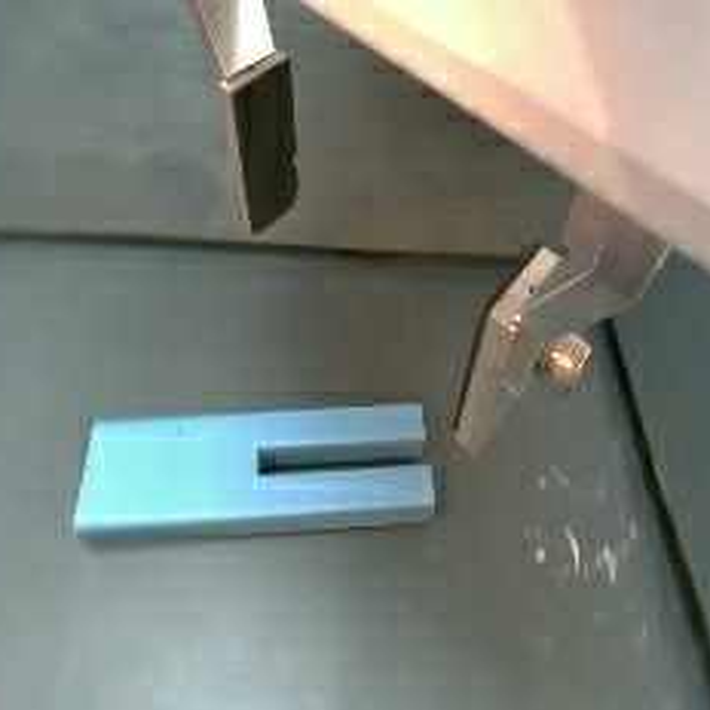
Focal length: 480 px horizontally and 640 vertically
> Sanity check: how long is the long slim grey-blue double-square bar really? A rough figure will do.
15 centimetres.
> How far away from the viewer does the long slim grey-blue double-square bar sit? A rough figure will do.
22 centimetres.
